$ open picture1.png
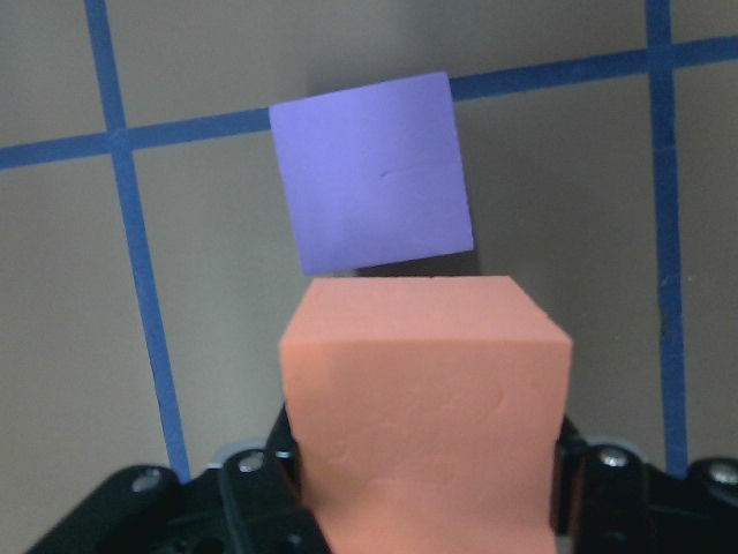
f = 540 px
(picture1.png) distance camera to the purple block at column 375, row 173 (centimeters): 17.9
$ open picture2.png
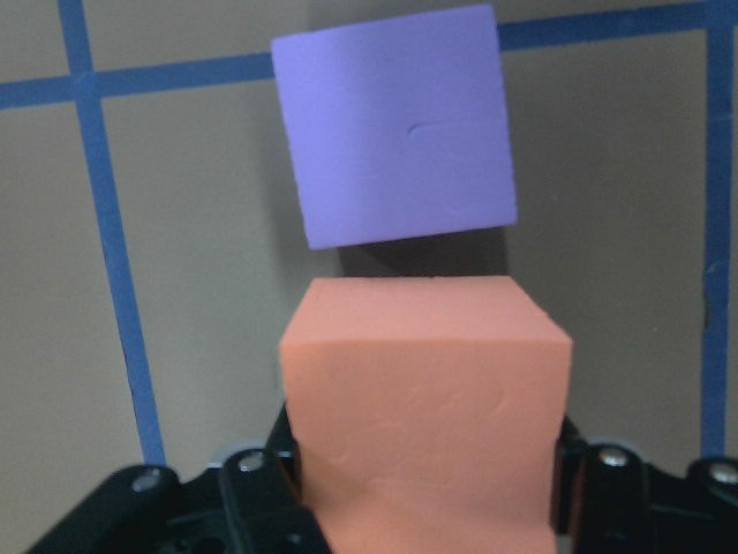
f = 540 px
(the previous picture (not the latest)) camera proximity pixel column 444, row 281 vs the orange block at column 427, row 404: orange block at column 427, row 404
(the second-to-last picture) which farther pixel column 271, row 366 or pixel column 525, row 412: pixel column 271, row 366
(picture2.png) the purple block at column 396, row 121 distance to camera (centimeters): 14.6
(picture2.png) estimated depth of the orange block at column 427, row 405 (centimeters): 11.8
